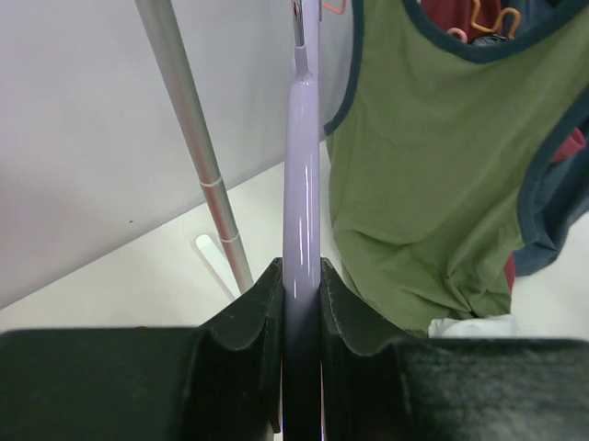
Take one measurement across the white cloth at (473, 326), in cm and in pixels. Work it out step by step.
True size ≈ 12.2 cm
Edge pixels: (430, 326), (516, 326)
Size in pixels = 516 − 430 = 86 px
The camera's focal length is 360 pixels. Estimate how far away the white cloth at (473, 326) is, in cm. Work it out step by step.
Distance = focal length × true size ÷ size in pixels = 360 × 12.2 ÷ 86 = 51.1 cm
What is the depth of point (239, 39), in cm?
56.0
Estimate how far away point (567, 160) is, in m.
0.48
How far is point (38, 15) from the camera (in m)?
0.40
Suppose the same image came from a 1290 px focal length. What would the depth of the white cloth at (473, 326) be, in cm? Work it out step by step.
Distance = focal length × true size ÷ size in pixels = 1290 × 12.2 ÷ 86 = 183.0 cm
